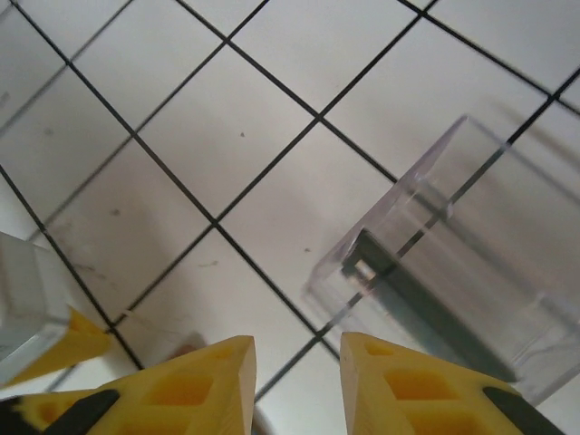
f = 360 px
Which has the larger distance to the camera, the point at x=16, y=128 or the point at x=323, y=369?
the point at x=16, y=128
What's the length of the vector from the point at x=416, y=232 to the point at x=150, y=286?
about 17.7 cm
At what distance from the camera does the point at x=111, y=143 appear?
about 27.3 cm
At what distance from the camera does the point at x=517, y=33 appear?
about 22.5 cm
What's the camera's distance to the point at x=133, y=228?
about 25.4 cm
